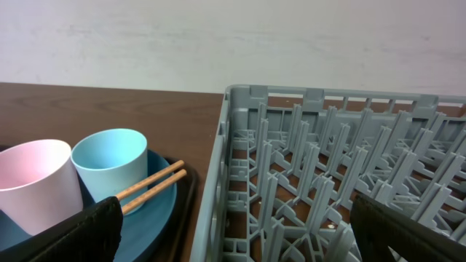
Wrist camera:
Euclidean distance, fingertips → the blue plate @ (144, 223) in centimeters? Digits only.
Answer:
21.9
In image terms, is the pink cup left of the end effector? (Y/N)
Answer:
Y.
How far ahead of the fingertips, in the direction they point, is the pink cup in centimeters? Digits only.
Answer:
10.1
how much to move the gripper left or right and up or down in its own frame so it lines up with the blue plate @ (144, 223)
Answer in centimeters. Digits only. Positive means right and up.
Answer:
-10.2, -14.2
